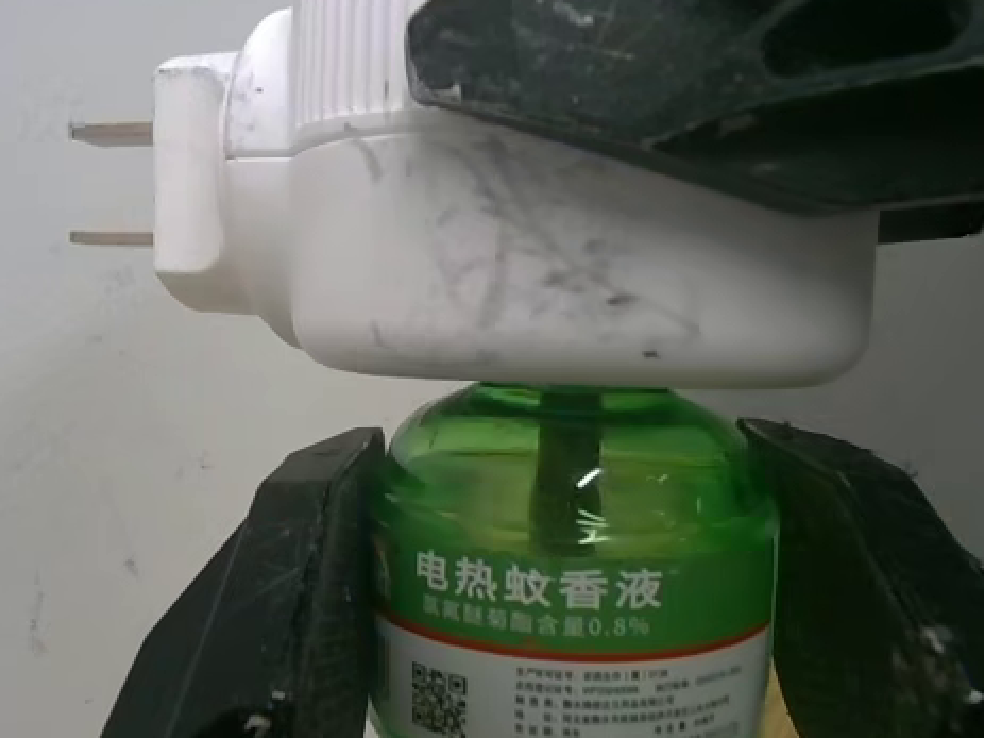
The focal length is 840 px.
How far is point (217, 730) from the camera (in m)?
0.057
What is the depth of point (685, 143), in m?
0.060
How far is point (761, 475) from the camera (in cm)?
7.8
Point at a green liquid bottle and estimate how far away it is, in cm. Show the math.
Pixel: (562, 605)
Endpoints: (372, 593), (773, 603)
Size in the image = sqrt((773 - 372)^2 + (603 - 593)^2) = 401 px
True size: about 3.6 cm
Depth = focal length * true size / size in the image = 840 * 3.6 / 401 = 7.5 cm
